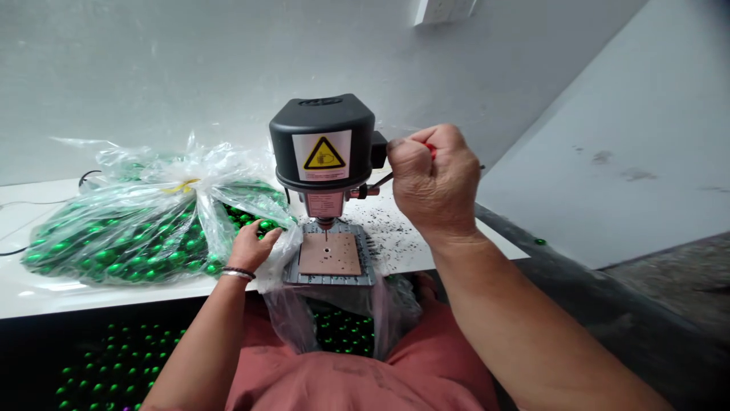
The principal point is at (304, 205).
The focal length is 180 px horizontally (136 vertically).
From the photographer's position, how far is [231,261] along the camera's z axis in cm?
28.4

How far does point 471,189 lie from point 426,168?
0.129ft

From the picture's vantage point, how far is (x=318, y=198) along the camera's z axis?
19.4 cm

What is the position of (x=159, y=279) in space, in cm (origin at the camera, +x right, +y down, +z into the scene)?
(-28.8, 19.4, 35.4)

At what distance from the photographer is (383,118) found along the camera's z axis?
2.510 ft

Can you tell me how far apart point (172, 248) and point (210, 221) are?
3.94 inches

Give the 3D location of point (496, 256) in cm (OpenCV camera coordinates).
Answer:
(14.5, 5.1, 13.4)

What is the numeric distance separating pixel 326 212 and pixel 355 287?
23.2cm

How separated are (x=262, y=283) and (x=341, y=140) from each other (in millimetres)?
360

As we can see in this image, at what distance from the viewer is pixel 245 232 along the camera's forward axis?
1.058 ft

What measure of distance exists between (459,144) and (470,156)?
1.4 cm

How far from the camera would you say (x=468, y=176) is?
0.409ft

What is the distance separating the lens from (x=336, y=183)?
0.144 metres

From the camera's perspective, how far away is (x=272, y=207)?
419 millimetres

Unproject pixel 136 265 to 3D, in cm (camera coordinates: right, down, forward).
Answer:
(-32.4, 15.4, 34.5)

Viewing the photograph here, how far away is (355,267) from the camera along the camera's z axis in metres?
0.323

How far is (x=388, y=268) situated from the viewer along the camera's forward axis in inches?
13.65
